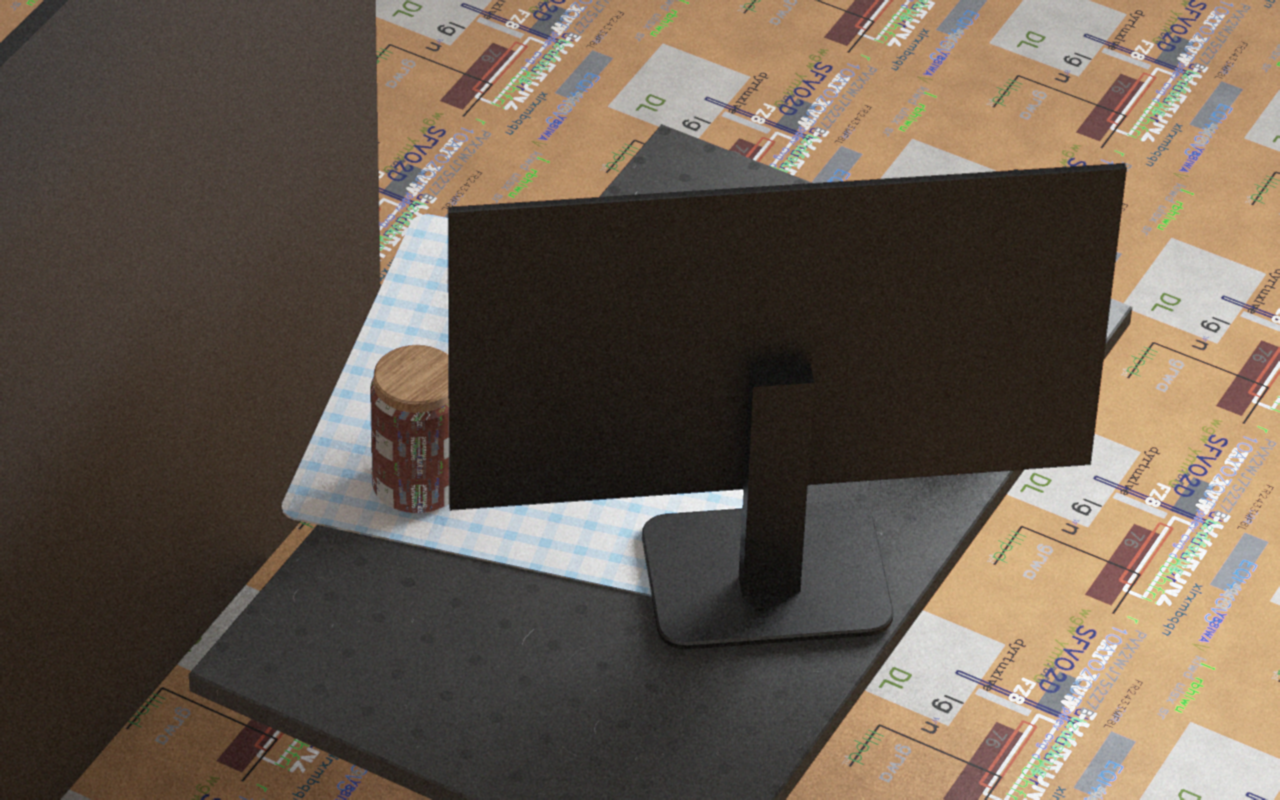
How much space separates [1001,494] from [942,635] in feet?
2.361

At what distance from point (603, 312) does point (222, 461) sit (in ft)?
3.373

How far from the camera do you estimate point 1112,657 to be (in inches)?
216.44

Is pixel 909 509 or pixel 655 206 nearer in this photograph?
pixel 655 206

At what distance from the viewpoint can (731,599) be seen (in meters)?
4.673

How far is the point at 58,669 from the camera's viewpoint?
17.042 feet

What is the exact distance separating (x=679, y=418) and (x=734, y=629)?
22.7 centimetres

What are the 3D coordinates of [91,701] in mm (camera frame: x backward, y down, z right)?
(-5295, 316, -575)

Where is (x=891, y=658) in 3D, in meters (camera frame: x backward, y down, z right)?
(-5.489, 0.281, 0.273)

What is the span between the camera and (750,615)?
15.286 feet

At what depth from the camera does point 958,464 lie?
15.182 ft

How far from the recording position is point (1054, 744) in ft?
17.733

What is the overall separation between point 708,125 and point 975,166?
327 mm

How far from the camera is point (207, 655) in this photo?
4.625 metres

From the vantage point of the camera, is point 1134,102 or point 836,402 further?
point 1134,102

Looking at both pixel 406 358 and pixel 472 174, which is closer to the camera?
pixel 406 358

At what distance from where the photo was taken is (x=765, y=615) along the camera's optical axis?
466.0cm
